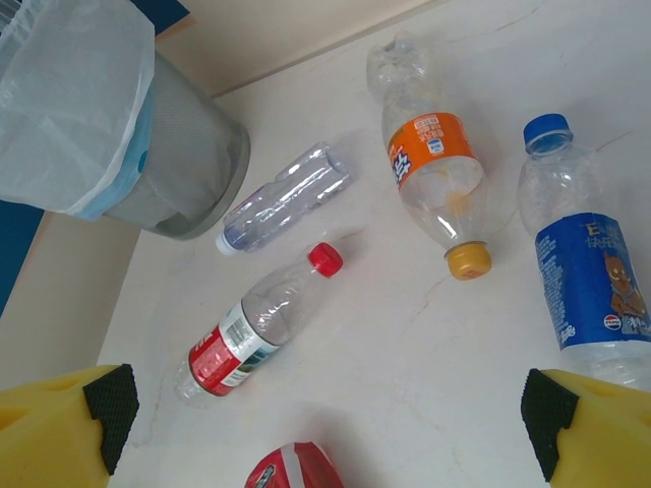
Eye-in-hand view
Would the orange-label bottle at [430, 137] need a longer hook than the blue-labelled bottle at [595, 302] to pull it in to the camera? yes
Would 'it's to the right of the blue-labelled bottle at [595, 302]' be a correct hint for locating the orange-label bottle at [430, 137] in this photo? no
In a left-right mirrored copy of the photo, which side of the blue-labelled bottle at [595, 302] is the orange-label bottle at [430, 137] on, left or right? right
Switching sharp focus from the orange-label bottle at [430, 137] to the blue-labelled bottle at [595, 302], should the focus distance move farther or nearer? nearer
